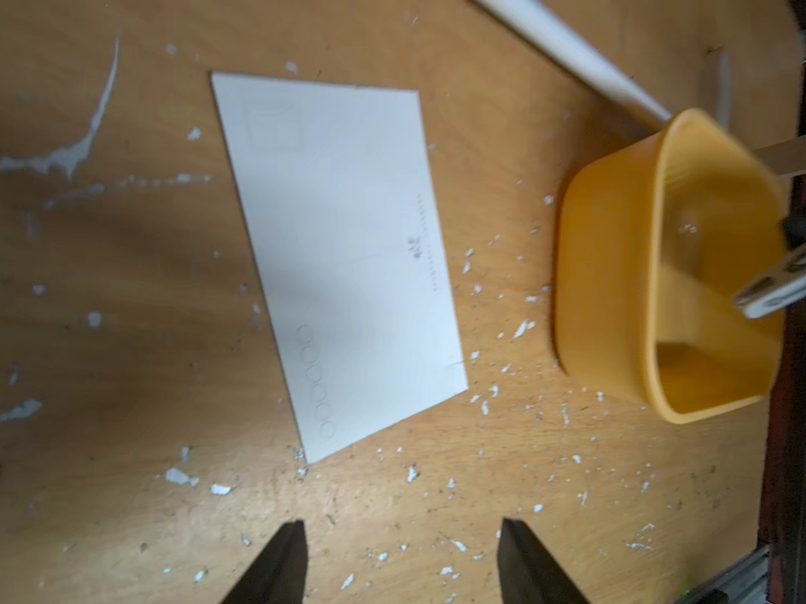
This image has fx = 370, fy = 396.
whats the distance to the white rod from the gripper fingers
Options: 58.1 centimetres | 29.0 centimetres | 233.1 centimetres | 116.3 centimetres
29.0 centimetres
